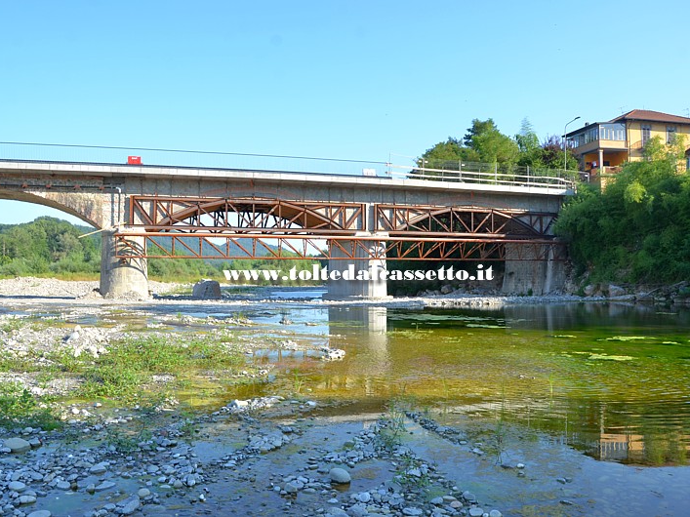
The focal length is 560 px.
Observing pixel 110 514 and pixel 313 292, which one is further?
pixel 313 292

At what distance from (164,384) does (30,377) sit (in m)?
2.31

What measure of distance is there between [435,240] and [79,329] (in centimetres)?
2798

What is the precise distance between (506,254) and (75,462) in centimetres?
4665

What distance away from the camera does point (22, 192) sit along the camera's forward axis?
3192 cm

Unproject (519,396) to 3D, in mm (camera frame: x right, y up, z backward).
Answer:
(2728, -2159, -8892)

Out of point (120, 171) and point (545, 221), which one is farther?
point (545, 221)

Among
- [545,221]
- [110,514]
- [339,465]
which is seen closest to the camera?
[110,514]

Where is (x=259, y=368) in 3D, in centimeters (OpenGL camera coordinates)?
(-170, -217, -1109)

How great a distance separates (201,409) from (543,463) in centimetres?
444

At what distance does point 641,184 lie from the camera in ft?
125

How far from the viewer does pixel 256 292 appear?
59.9 meters

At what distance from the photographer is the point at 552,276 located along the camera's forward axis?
4518 cm

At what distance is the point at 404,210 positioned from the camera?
39.8m

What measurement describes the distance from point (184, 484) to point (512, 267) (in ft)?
156

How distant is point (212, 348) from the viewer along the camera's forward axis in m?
13.1

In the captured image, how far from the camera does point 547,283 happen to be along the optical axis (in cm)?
4564

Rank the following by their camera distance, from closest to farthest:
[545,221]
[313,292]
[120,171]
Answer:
[120,171] → [545,221] → [313,292]

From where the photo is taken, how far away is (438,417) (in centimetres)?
759

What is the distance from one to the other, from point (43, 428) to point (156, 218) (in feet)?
94.4

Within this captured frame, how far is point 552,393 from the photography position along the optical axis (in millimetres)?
9102

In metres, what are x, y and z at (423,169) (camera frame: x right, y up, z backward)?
(5.26, 6.03, -38.24)

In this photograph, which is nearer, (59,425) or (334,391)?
(59,425)
